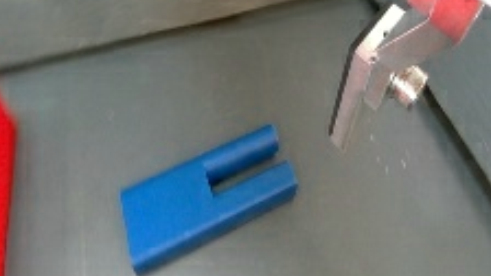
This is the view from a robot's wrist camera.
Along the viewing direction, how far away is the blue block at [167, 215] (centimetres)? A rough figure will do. 19 centimetres
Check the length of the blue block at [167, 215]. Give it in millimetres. 96 millimetres
